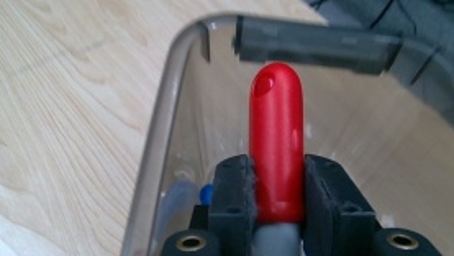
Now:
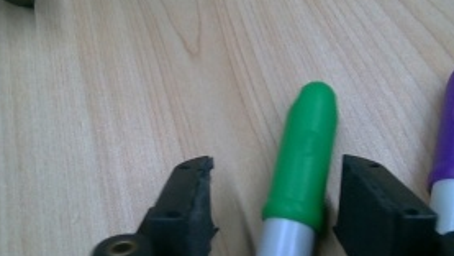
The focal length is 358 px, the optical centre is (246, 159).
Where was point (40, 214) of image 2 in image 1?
out of view
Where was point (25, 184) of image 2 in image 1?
out of view
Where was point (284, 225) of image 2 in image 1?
moved
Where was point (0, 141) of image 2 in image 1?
out of view
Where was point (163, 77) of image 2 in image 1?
out of view
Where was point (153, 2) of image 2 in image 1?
out of view
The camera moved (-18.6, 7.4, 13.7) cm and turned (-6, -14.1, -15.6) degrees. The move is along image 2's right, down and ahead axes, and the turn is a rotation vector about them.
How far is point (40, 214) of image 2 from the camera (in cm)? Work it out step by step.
Match in image 1: out of view, so can't triangulate
Estimated depth ~ 11.1 cm
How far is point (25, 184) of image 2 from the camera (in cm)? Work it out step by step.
Match in image 1: out of view, so can't triangulate
Estimated depth ~ 11.5 cm
